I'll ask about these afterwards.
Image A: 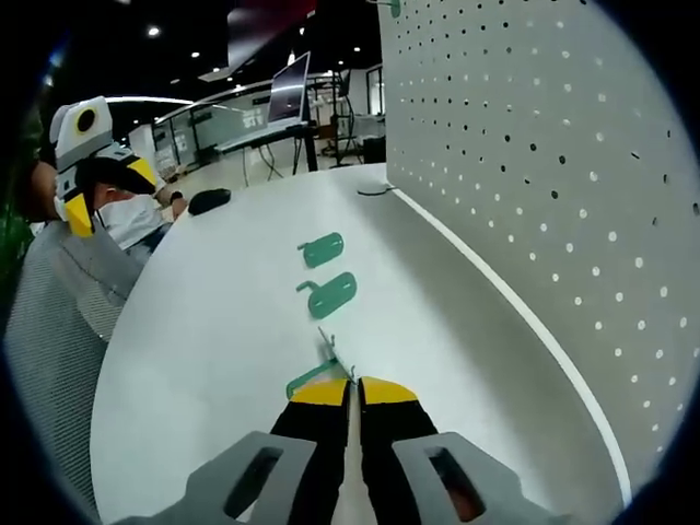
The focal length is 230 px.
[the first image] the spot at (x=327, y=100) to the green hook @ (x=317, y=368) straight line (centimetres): 477.6
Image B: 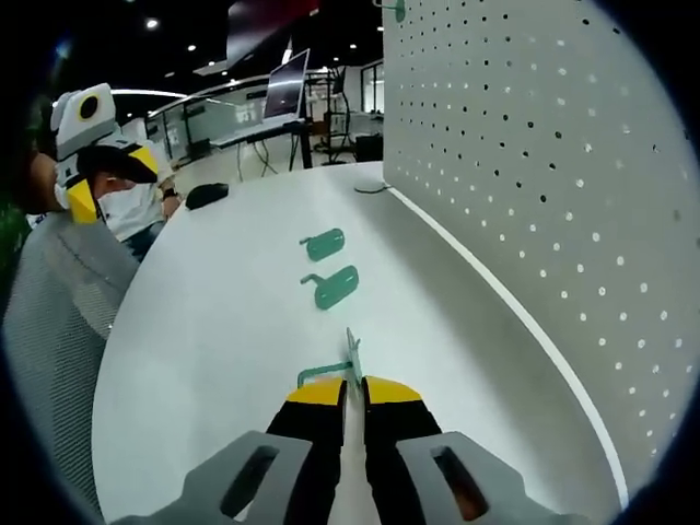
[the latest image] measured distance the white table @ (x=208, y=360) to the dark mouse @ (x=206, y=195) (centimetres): 36.9
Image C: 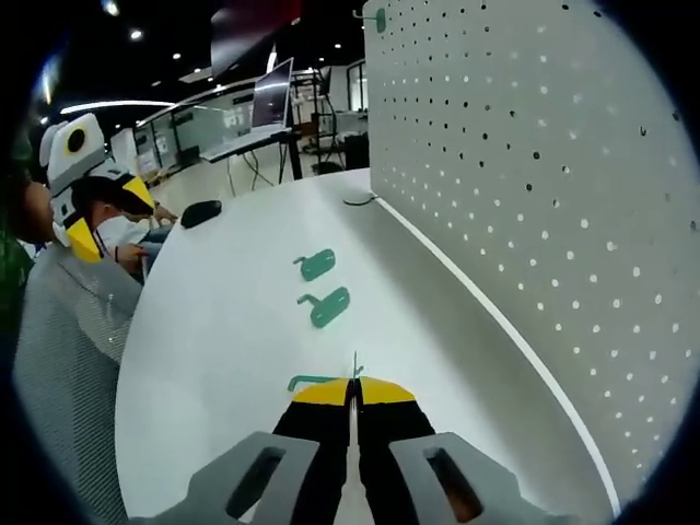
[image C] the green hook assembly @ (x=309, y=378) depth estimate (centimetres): 16.4
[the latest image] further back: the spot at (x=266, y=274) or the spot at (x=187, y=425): spot at (x=266, y=274)
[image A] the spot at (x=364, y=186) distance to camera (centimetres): 39.5
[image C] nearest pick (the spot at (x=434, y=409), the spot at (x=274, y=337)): spot at (x=434, y=409)
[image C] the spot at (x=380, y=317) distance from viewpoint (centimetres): 20.7
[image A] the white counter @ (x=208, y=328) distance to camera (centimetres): 16.6
